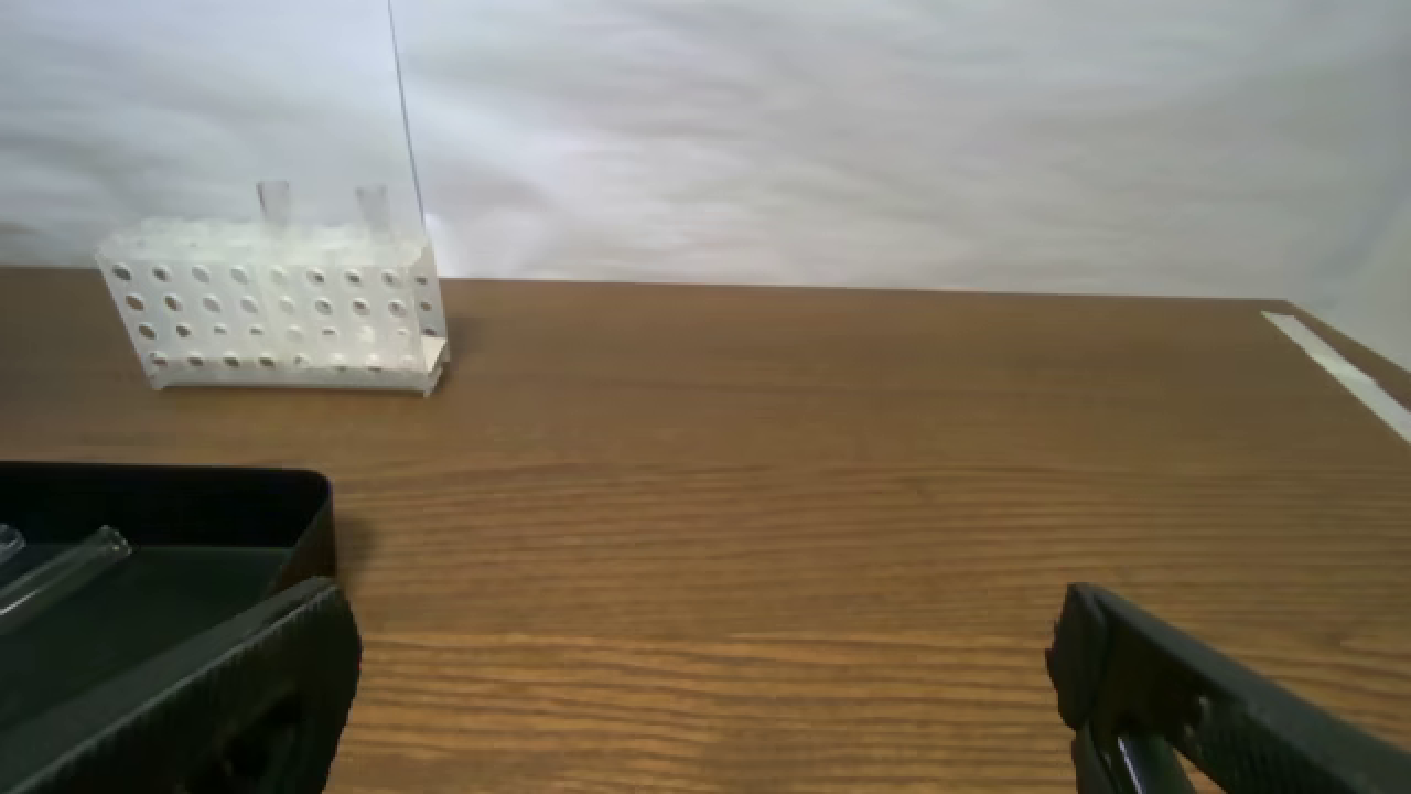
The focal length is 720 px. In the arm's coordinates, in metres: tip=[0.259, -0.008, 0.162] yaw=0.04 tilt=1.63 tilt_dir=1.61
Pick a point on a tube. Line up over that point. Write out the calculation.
Tube: at (62, 567)
Spot straight below the gripper: below the picture
Gap right in the picture ≈ -0.287 m
Gap up in the picture ≈ 0.146 m
Picture right, in the arm's axes = (cos(yaw), sin(yaw)) = (cos(0.04), sin(0.04)) = (0.999, 0.040)
Picture up, in the arm's axes = (-sin(yaw), cos(yaw)) = (-0.040, 0.999)
Move = gap right × picture right + gap up × picture up = -0.287 × (0.999, 0.040) + 0.146 × (-0.040, 0.999) = (-0.293, 0.134) m
Target = tip + move = (0.259, -0.008) + (-0.293, 0.134) = (-0.034, 0.126) m
Length of the move = √((-0.293)² + 0.134²) = 0.322 m
Lined up to begin with (within 0.02 m)? 0.322 ≥ 0.02, so no
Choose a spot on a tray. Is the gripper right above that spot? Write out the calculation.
Tray: at (199, 490)
Spot straight below the gripper: below the picture
Gap right in the picture ≈ -0.235 m
Gap up in the picture ≈ 0.173 m
Picture right, in the arm's axes = (cos(yaw), sin(yaw)) = (cos(0.04), sin(0.04)) = (0.999, 0.040)
Picture up, in the arm's axes = (-sin(yaw), cos(yaw)) = (-0.040, 0.999)
Move = gap right × picture right + gap up × picture up = -0.235 × (0.999, 0.040) + 0.173 × (-0.040, 0.999) = (-0.242, 0.163) m
Target = tip + move = (0.259, -0.008) + (-0.242, 0.163) = (0.017, 0.155) m
Length of the move = √((-0.242)² + 0.163²) = 0.292 m
Lined up (within 0.02 m)? 0.292 ≥ 0.02, so no
